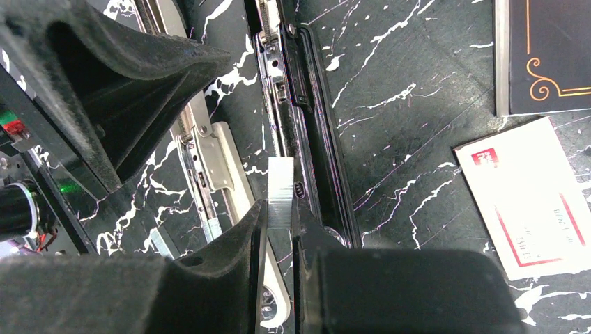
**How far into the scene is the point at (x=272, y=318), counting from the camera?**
215 millimeters

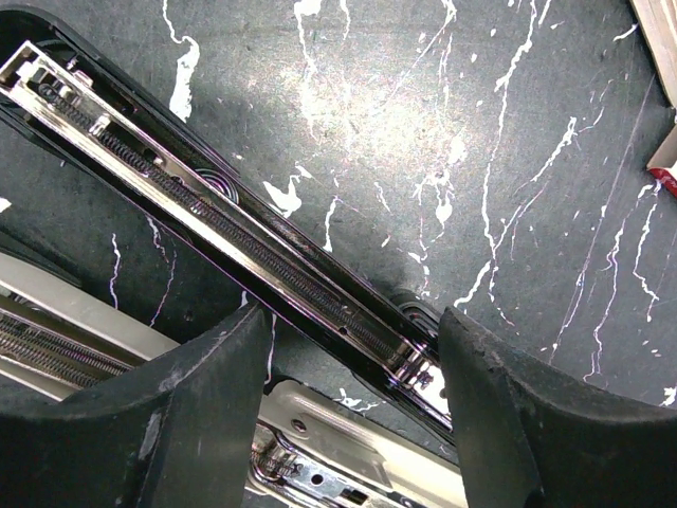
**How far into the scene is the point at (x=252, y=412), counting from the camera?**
129 millimeters

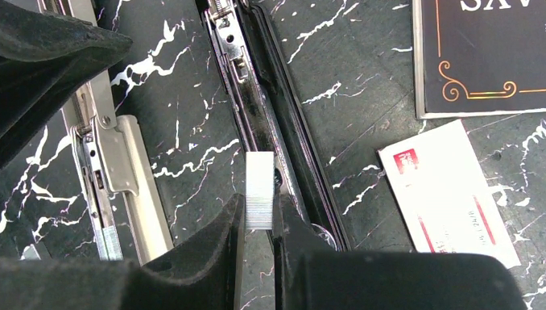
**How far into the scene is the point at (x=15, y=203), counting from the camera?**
255 millimeters

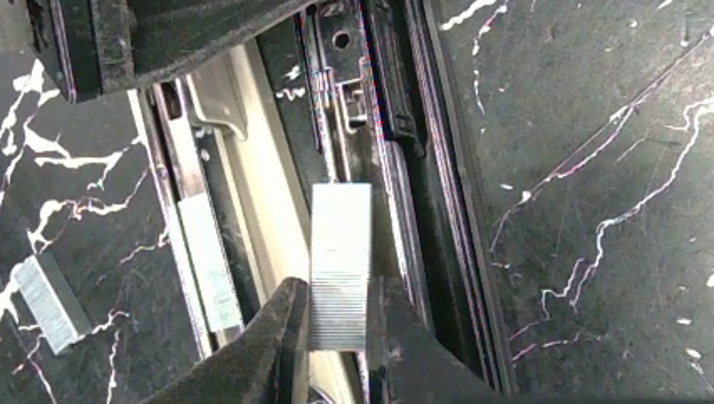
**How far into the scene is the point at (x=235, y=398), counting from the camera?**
86 millimeters

